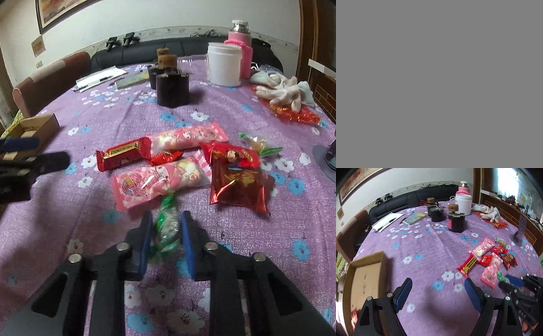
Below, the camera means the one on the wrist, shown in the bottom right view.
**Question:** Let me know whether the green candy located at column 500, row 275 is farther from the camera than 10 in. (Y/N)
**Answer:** N

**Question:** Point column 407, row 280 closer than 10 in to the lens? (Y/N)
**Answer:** Y

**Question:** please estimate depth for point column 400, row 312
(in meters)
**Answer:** ~0.120 m

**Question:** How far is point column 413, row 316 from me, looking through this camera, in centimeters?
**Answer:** ~11.7 cm

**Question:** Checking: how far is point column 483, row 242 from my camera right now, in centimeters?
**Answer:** ~20.0 cm

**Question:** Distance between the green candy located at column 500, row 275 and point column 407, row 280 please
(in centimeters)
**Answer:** ~20.3 cm

